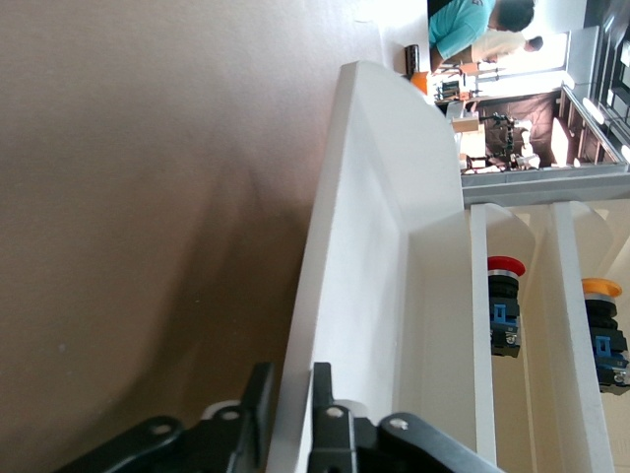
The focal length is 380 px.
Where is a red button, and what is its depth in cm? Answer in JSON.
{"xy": [505, 266], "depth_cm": 31.7}
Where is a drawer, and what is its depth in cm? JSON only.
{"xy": [374, 246], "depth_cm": 29.0}
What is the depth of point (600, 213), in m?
0.329
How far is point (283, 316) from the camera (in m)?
0.321
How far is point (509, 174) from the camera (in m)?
0.365
